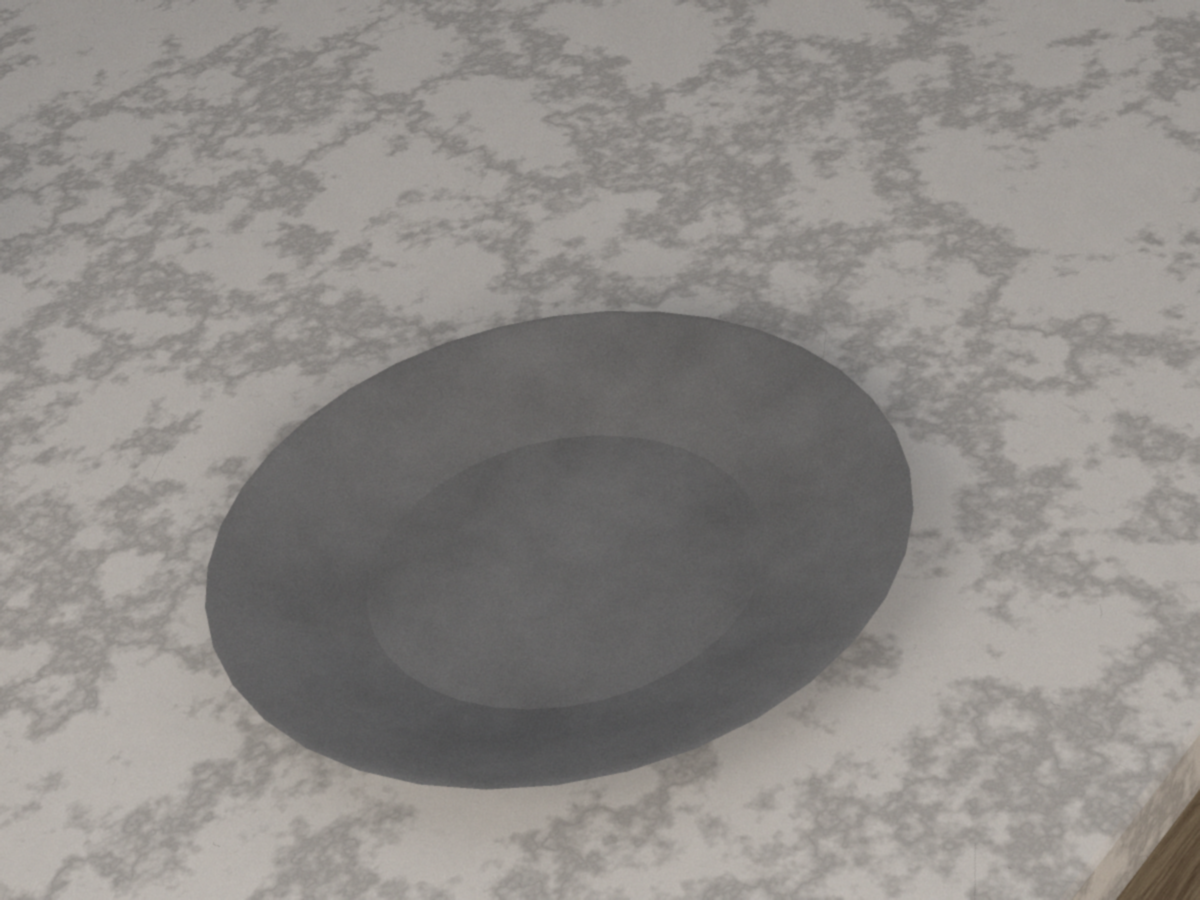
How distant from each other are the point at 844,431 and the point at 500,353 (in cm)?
14.7

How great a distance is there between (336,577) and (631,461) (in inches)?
4.62

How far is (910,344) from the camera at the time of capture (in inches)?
30.98

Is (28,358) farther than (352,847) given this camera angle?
Yes

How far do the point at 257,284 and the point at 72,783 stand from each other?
29.2cm

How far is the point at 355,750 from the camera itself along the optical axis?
2.073 feet

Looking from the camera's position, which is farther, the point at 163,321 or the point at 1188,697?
the point at 163,321

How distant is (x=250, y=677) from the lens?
665mm

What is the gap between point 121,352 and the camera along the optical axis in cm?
87.2

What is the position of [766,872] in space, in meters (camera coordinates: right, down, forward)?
(0.049, 0.125, 0.597)

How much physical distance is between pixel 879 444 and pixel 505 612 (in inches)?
5.62

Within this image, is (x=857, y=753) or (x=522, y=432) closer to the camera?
(x=857, y=753)

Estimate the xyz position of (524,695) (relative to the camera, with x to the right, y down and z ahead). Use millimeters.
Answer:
(-25, 81, 665)

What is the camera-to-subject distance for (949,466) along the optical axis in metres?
0.727

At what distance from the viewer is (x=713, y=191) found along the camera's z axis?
89.7cm

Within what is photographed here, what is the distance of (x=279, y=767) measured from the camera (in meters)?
0.663

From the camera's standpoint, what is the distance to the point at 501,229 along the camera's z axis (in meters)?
0.901
